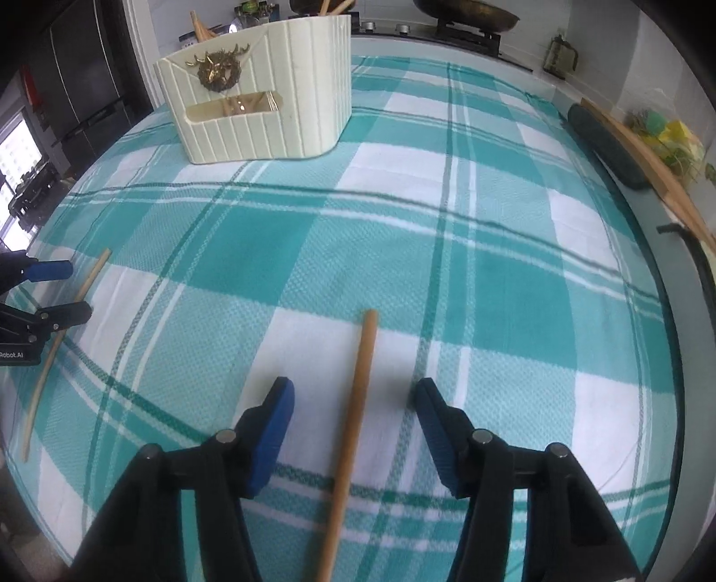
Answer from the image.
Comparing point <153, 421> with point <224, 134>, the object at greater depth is point <224, 134>.
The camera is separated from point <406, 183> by 8 inches.
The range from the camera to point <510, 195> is 7 inches.
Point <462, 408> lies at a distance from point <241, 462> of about 4 inches.
